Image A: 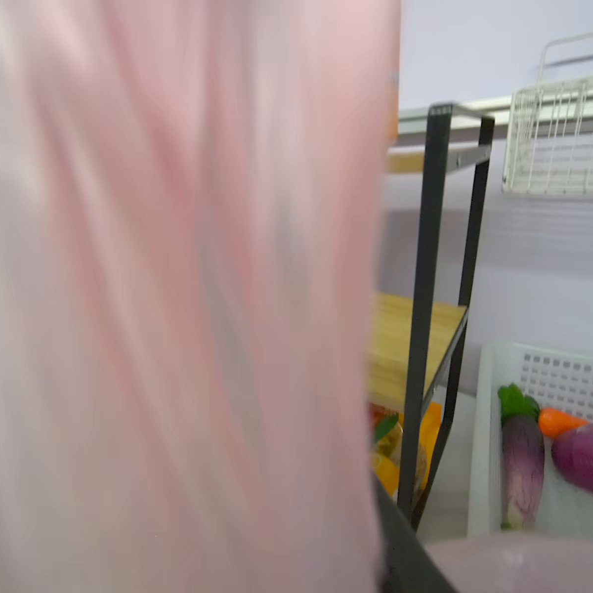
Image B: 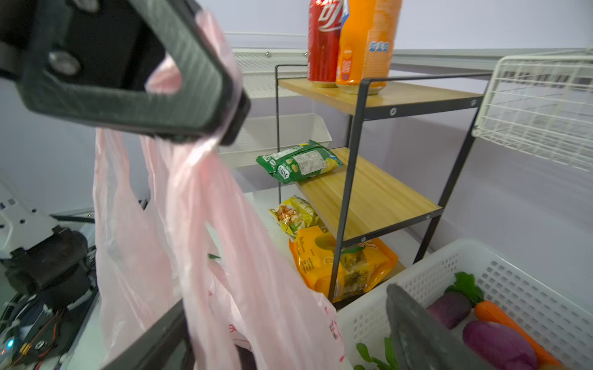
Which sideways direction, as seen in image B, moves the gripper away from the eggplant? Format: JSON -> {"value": "left"}
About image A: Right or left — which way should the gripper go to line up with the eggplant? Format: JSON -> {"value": "right"}
